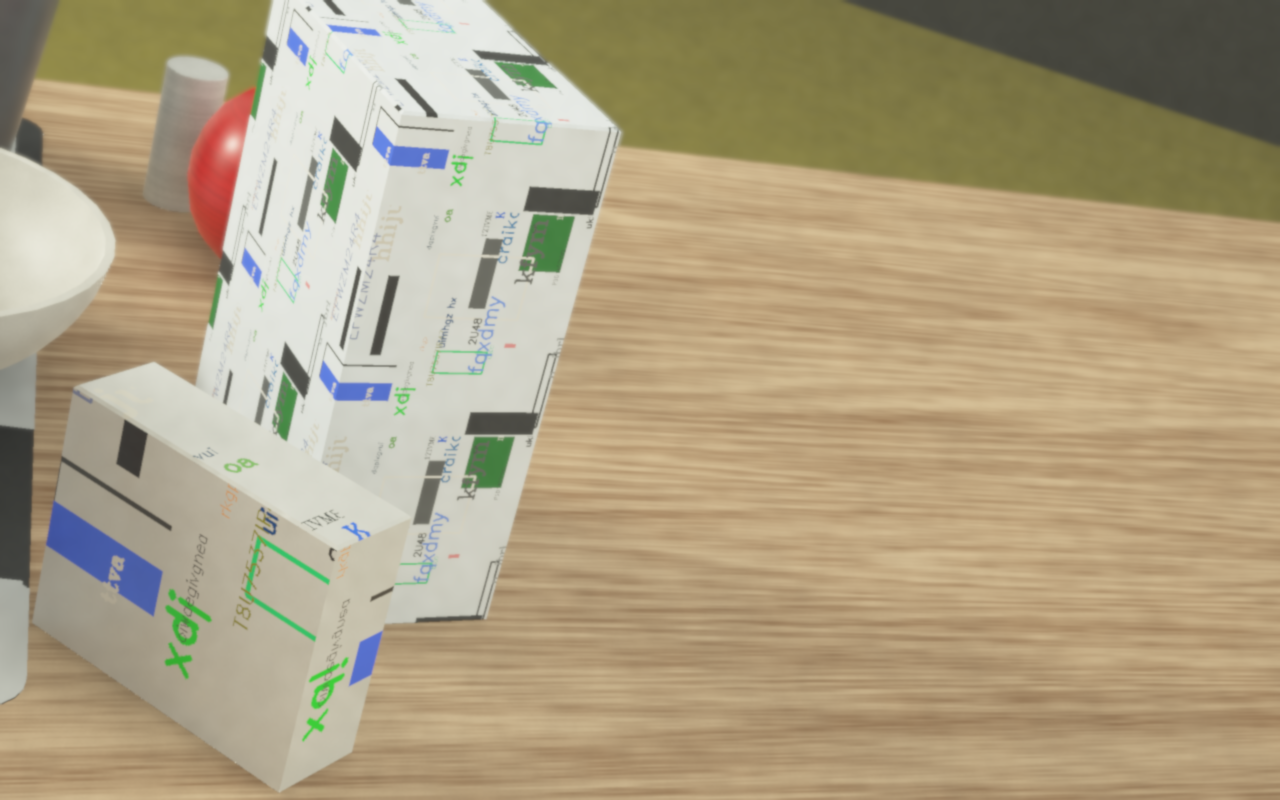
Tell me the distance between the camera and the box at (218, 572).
0.556 meters
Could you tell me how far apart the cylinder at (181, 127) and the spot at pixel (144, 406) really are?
0.299 meters
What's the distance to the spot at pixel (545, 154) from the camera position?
0.588 meters
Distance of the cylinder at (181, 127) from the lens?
0.845 meters
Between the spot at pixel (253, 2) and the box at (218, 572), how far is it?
2.610 meters
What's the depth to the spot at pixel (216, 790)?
0.558 meters
